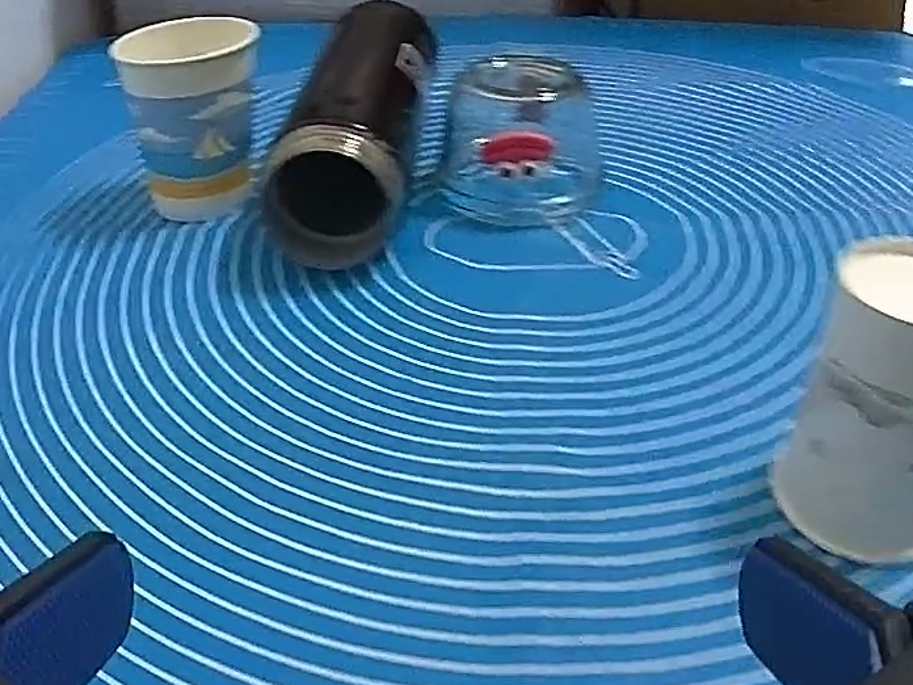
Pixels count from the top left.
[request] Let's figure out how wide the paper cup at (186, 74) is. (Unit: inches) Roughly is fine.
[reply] 2in
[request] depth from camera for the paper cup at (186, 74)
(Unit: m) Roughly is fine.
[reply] 0.42m
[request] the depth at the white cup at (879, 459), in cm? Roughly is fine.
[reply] 26cm
